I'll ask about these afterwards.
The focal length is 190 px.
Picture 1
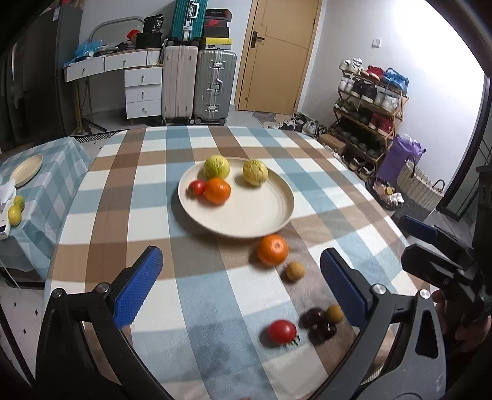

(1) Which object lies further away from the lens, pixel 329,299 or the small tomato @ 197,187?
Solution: small tomato @ 197,187
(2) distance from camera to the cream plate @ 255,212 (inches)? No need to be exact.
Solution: 12
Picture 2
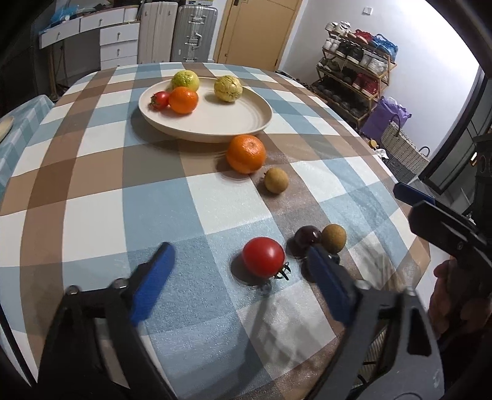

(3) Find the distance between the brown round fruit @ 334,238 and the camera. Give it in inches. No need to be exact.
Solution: 6
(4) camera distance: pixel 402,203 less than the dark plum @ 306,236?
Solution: nope
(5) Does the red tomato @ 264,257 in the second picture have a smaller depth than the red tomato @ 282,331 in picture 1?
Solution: yep
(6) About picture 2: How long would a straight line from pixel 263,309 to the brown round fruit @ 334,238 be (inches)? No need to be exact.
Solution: 3
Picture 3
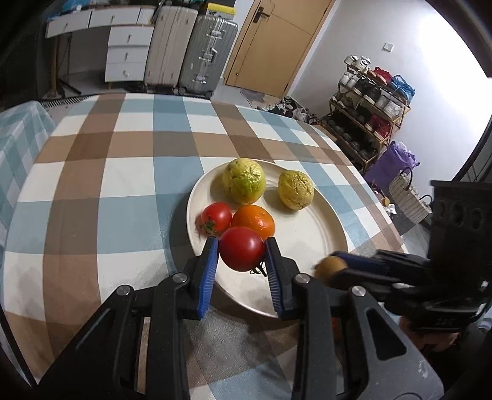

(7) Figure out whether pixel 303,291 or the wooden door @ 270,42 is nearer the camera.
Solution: pixel 303,291
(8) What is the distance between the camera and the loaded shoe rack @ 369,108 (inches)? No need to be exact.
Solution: 49
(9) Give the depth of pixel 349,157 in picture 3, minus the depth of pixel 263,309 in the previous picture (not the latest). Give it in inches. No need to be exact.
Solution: 53
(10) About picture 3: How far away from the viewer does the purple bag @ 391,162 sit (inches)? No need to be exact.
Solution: 41
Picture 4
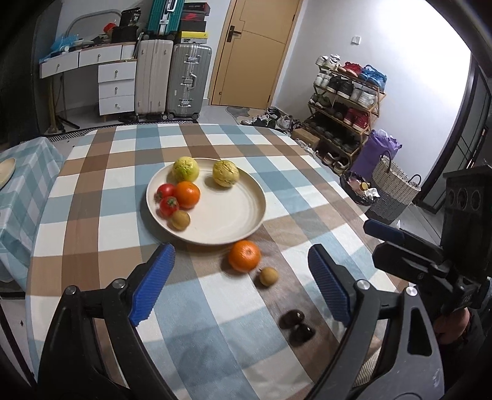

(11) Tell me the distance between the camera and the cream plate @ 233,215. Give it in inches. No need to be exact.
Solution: 12
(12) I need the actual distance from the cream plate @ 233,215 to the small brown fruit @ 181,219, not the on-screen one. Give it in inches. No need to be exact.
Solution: 4
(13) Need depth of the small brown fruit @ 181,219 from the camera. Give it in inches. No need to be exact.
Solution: 10
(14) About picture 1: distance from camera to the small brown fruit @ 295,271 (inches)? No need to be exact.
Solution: 9
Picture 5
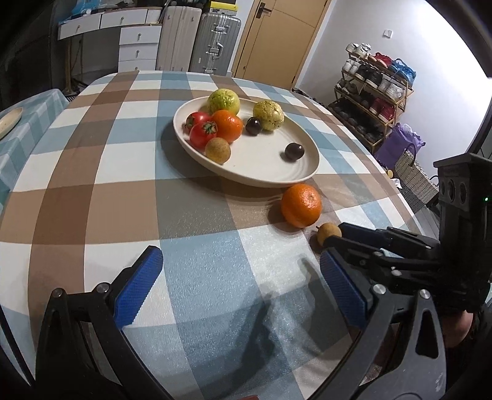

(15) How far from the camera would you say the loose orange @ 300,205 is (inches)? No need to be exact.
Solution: 6
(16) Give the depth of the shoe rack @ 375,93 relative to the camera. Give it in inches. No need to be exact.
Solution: 46
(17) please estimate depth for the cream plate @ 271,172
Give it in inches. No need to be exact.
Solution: 9
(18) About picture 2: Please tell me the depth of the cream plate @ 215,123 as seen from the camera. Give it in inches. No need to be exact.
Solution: 10
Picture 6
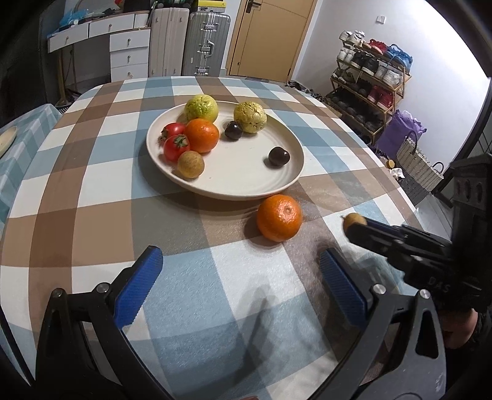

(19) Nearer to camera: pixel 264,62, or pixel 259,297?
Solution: pixel 259,297
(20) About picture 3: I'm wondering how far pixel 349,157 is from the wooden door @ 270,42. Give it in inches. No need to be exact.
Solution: 61
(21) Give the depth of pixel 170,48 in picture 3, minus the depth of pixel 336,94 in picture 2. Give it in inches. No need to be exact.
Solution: -14
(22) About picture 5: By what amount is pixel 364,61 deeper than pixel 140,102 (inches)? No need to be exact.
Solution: 33
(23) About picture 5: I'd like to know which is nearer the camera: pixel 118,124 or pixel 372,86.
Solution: pixel 118,124
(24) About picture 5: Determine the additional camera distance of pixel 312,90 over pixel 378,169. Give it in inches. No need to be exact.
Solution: 67
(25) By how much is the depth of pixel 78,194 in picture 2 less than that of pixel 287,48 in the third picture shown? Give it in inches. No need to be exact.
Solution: 64
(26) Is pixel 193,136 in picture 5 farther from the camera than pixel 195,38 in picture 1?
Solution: nope
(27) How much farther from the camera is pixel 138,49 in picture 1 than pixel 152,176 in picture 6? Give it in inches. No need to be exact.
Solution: 34
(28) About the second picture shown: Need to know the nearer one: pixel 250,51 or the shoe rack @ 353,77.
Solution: shoe rack @ 353,77
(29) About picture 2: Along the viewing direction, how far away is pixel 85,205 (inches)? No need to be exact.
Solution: 5
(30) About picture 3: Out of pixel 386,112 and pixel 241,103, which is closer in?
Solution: pixel 386,112
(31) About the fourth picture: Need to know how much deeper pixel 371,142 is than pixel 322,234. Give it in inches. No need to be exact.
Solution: 33
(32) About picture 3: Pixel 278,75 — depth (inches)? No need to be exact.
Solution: 81
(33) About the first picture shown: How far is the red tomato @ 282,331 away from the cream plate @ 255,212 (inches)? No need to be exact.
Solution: 8
